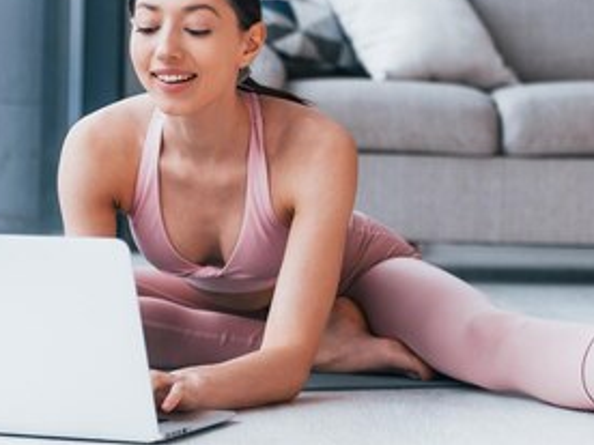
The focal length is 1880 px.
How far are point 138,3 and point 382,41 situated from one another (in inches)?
111

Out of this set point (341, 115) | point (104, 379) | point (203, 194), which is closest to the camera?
point (104, 379)

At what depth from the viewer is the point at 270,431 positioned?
6.89 feet

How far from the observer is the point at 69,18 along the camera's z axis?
5.45 m

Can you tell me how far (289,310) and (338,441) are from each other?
21cm

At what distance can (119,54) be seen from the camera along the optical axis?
554 cm

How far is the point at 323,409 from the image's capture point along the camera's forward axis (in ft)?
7.47

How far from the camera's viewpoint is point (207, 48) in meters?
2.19

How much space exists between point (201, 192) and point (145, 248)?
0.42ft

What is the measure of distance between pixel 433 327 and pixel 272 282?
0.23 m

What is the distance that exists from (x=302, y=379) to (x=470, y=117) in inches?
97.5

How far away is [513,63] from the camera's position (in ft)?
17.6

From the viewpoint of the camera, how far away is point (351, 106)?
464 cm

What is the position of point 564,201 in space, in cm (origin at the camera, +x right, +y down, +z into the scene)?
(66, -5, 466)

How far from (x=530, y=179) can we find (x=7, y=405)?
9.12 ft

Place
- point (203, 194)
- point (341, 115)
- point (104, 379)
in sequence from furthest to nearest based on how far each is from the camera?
point (341, 115) > point (203, 194) > point (104, 379)

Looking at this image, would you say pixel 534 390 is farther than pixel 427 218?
No

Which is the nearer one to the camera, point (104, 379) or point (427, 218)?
point (104, 379)

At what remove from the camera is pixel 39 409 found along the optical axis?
202 centimetres

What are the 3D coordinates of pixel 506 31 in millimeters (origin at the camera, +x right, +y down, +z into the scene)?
(601, -548, 5374)

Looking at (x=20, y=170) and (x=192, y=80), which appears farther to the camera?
(x=20, y=170)

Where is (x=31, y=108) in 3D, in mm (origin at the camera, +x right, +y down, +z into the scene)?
(-722, -309, 5091)

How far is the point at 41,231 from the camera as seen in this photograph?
518 centimetres
